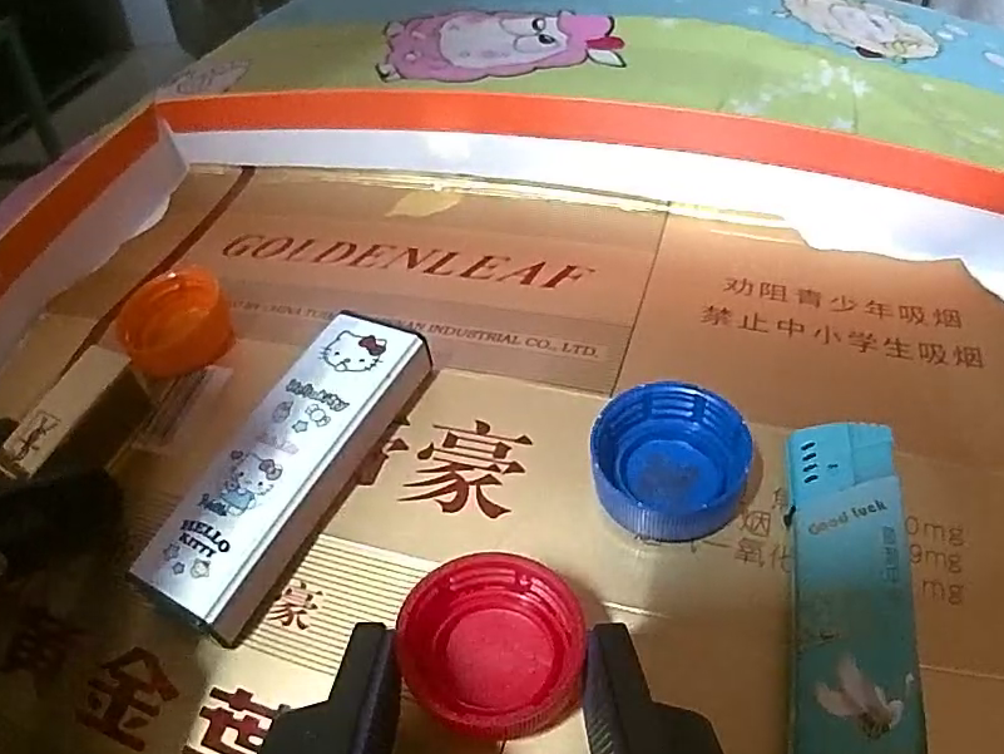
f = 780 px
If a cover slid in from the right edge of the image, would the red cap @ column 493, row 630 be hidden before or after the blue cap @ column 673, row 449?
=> after
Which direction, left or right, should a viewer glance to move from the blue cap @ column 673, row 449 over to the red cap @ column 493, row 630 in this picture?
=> left
